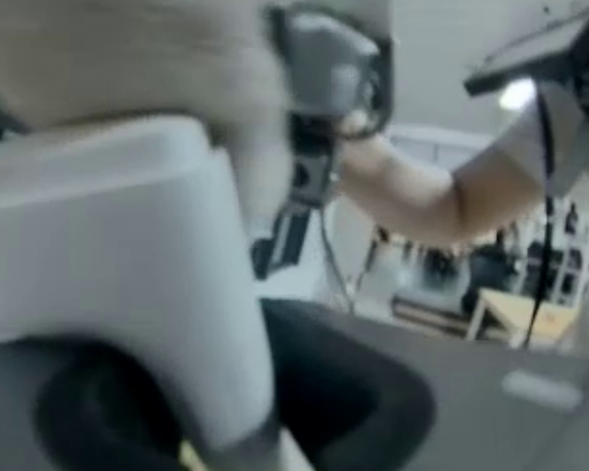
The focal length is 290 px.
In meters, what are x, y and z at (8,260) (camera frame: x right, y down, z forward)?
(-0.066, 0.011, 0.050)

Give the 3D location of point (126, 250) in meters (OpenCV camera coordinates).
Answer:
(-0.036, 0.005, 0.057)

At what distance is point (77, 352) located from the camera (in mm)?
64

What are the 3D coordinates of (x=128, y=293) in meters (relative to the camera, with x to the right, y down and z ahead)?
(-0.037, 0.015, 0.061)

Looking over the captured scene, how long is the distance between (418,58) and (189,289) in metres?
3.54

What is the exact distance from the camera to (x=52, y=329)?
6.2 cm

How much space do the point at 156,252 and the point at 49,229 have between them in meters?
0.03

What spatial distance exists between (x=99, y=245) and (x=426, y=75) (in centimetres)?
388.0

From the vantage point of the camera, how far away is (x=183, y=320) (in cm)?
6.7

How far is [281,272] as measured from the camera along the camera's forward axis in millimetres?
3254

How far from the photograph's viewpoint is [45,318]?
5.9cm

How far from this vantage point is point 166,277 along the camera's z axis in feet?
0.20

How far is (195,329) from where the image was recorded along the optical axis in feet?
0.23

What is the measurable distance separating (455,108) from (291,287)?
3326mm

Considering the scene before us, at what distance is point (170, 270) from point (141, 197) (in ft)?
0.06

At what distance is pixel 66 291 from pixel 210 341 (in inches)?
1.47

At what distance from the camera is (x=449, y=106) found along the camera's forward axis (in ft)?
12.31

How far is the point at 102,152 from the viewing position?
5.0 centimetres
